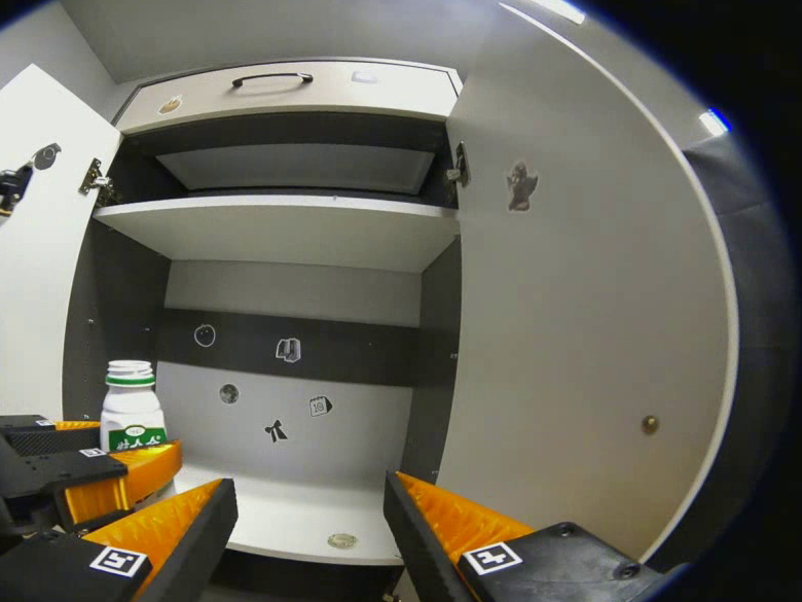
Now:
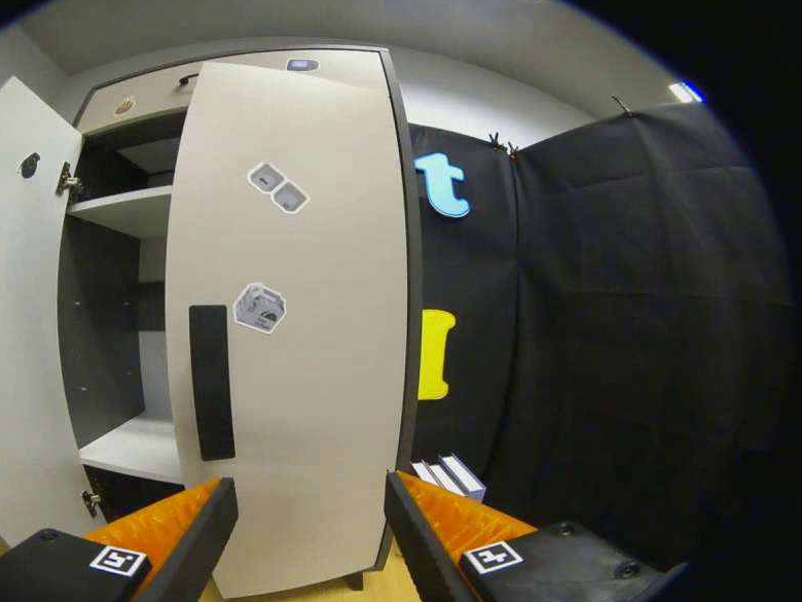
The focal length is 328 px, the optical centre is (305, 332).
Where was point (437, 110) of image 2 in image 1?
hidden
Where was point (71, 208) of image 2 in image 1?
[98, 211]
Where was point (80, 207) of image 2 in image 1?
[109, 211]
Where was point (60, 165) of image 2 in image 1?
[88, 161]
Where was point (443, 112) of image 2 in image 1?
hidden
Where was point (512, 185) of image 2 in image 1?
hidden
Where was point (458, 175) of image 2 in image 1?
hidden
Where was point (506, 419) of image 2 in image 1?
hidden
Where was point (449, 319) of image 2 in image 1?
hidden
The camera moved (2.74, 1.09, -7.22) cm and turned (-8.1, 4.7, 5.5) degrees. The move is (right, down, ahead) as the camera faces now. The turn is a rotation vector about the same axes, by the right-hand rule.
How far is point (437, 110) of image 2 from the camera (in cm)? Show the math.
Same point in image 1: hidden, so can't triangulate
Estimated depth: about 90.4 cm
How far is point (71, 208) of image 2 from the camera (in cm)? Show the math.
Same point in image 1: (98, 211)
Lens distortion: too large to triangulate
Estimated depth: about 38.6 cm
